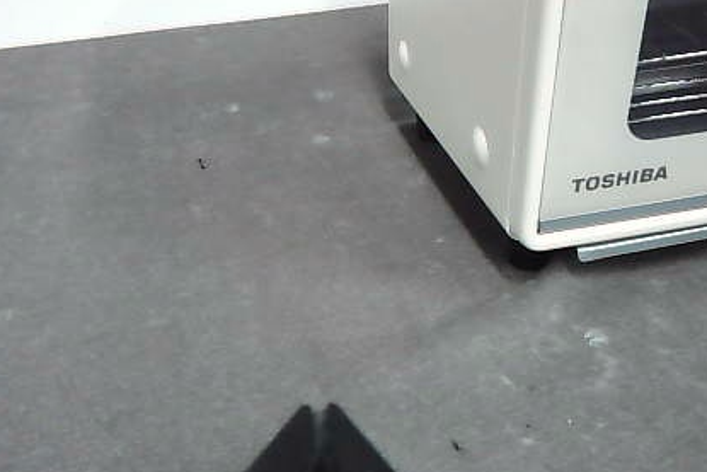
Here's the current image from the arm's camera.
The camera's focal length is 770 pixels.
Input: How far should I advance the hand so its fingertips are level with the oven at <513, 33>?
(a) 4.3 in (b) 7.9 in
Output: b
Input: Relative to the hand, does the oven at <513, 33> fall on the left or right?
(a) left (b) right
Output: b
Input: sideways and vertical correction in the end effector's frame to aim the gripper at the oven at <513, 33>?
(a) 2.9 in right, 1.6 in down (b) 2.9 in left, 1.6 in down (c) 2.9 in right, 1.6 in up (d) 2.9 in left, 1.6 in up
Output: c
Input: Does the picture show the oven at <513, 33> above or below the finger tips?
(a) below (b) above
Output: b
